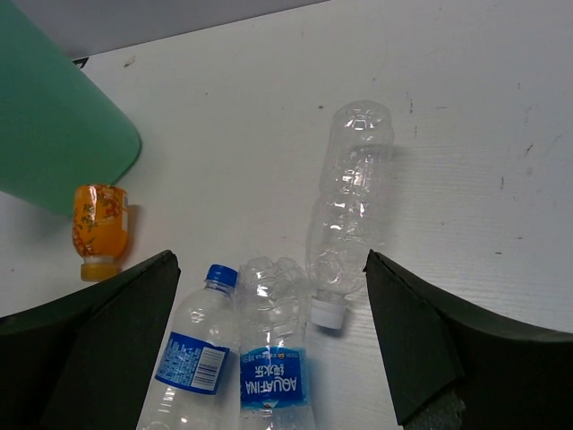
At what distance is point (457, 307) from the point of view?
87mm

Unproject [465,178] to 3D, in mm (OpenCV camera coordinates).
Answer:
(172, -40, 337)

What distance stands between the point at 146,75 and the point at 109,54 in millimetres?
186

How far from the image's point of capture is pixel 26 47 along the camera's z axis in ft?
1.28

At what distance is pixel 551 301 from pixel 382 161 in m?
0.18

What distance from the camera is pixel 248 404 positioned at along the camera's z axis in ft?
0.86

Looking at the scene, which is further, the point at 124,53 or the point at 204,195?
the point at 124,53

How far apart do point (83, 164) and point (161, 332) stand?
44.9 cm

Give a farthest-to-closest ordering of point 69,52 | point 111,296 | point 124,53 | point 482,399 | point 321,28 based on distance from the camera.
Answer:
point 69,52, point 124,53, point 321,28, point 111,296, point 482,399

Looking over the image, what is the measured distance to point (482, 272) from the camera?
0.29 m

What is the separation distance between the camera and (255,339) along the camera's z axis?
28.5 centimetres

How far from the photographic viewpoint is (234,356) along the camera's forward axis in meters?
0.34

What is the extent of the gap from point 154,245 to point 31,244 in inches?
10.19

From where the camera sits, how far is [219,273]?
34.7 centimetres

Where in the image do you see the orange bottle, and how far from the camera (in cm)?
[99,227], 42.4 cm

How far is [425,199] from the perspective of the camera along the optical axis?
0.34 metres

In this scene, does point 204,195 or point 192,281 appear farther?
point 204,195

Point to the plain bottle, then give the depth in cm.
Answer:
(354, 206), 32.1 cm

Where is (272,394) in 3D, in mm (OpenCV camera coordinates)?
(-10, 128, 256)
